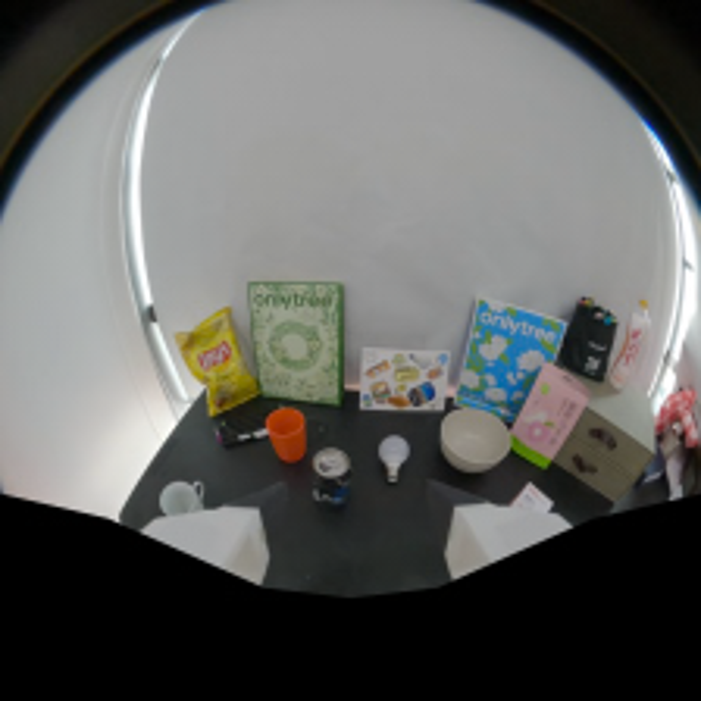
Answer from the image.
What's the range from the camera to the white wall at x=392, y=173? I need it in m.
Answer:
0.418 m
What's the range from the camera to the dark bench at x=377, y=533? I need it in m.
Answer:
0.382 m
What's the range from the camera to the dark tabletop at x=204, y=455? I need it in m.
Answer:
0.501 m
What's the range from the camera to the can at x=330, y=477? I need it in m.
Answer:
0.374 m
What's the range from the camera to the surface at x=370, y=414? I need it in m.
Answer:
0.633 m
